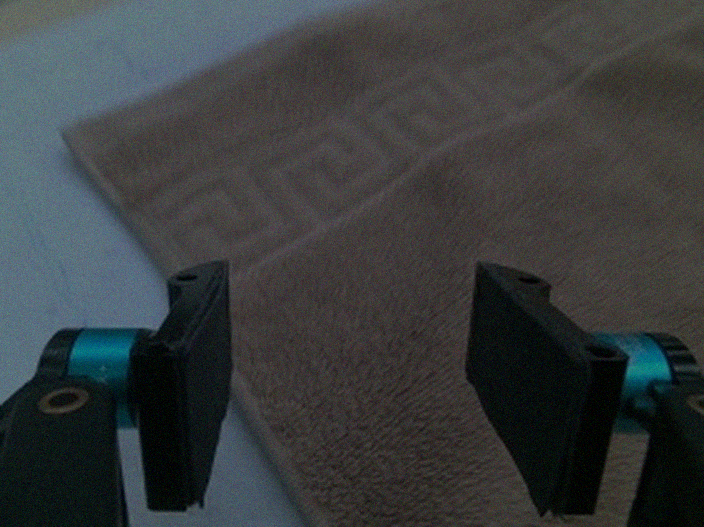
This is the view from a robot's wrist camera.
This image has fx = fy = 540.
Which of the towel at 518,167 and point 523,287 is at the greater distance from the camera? the towel at 518,167
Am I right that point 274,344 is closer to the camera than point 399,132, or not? yes
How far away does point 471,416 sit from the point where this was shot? ~14.8 cm
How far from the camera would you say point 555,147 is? ~21.0 cm
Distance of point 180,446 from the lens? ~7.2 cm
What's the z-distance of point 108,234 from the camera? ~17.7 cm
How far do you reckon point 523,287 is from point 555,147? ~13.0 cm
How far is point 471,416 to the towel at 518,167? ~9.8 cm
